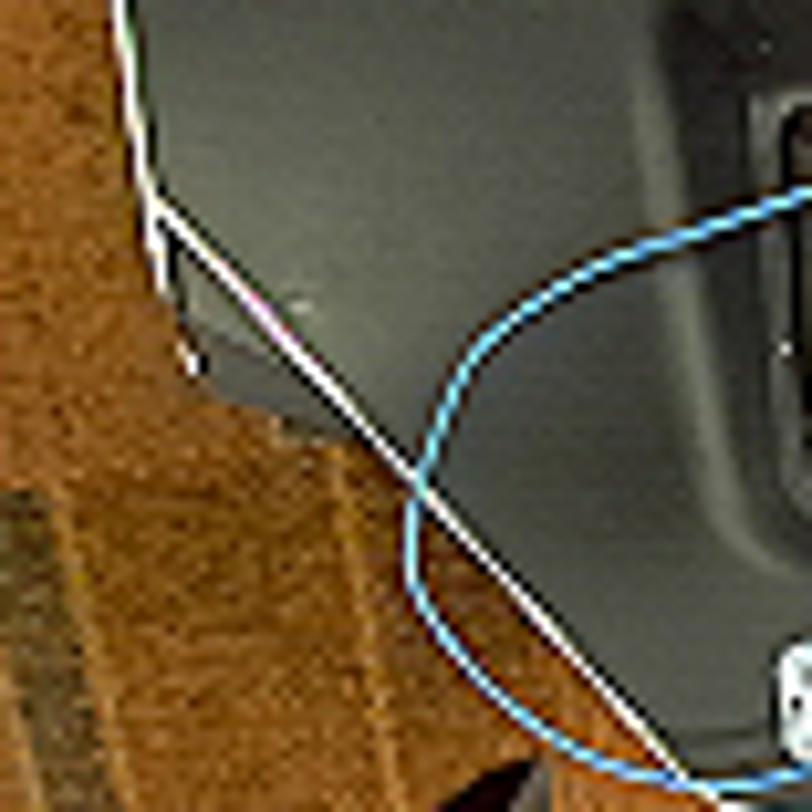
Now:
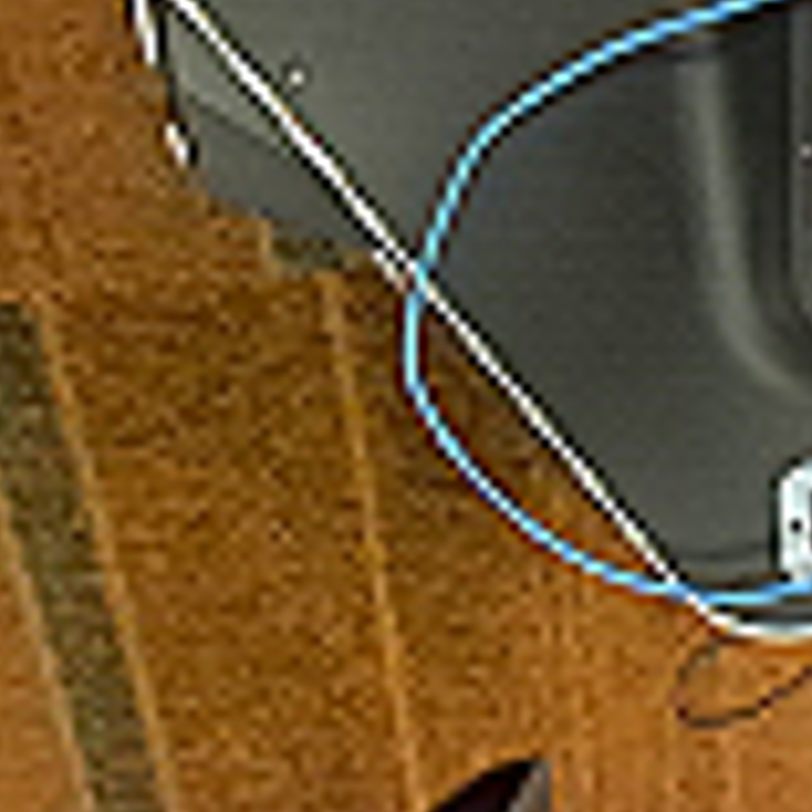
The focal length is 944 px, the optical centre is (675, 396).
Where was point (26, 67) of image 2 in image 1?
[47, 268]
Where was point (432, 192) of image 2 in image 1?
[431, 395]
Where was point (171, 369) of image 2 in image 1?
[181, 546]
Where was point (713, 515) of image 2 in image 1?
[712, 699]
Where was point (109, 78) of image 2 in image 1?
[129, 272]
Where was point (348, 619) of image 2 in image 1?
[357, 788]
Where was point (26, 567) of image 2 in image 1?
[28, 751]
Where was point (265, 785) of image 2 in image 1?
out of view
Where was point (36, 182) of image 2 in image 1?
[56, 373]
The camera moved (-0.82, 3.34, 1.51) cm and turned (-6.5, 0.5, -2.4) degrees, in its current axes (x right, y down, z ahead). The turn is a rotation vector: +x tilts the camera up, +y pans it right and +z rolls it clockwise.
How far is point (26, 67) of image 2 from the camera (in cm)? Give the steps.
Match in image 1: (47, 268)
Lens distortion: small
Without the rotation = (47, 268) rotated by (6.5, -0.5, 2.4) degrees = (28, 128)
Parallax in y = 128 - 67 = 61 px
Pixels from centre = 128 - 396 = -268 px
Depth = (focal length × move down - pixels from centre × move ahead) / parallax = (944 × 3.34 - (-268) × 1.51) / 61 = (3152.96 - (-404.68)) / 61 = 3557.64 / 61 = 58.3 cm
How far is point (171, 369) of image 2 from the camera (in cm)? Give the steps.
Match in image 1: (181, 546)
Lens distortion: small
Without the rotation = (181, 546) rotated by (6.5, -0.5, 2.4) degrees = (172, 417)
Parallax in y = 417 - 369 = 48 px
Pixels from centre = 417 - 396 = 21 px
Depth = (focal length × move down - pixels from centre × move ahead) / parallax = (944 × 3.34 - 21 × 1.51) / 48 = (3152.96 - 31.71) / 48 = 3121.25 / 48 = 65.0 cm
